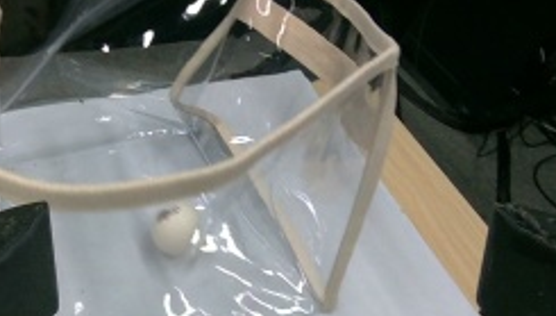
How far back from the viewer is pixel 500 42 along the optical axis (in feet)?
4.888

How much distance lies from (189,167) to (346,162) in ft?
0.580

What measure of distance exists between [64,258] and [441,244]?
33.2 cm

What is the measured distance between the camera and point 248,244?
0.398m

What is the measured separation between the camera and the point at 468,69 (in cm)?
157.9

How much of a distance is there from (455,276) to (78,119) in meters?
0.364

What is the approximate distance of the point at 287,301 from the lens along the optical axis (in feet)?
1.218

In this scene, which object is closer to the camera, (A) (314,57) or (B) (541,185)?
(A) (314,57)

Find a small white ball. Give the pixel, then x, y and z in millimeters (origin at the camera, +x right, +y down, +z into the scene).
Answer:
(173, 230), at (-84, 58, 386)

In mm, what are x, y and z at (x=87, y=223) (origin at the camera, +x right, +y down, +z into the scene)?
(-150, 52, 371)

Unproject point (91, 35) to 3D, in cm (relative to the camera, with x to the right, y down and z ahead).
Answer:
(-13.7, -9.0, 35.6)

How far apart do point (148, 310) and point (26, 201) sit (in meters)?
0.225

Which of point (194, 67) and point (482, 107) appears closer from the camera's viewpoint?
point (194, 67)

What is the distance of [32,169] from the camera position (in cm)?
39.1

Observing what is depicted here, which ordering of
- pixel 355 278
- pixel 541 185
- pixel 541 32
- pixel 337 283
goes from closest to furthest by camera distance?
pixel 337 283 → pixel 355 278 → pixel 541 32 → pixel 541 185

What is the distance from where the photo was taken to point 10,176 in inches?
5.23

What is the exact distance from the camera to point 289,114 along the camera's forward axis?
20.49 inches

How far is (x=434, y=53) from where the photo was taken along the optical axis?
5.225 feet
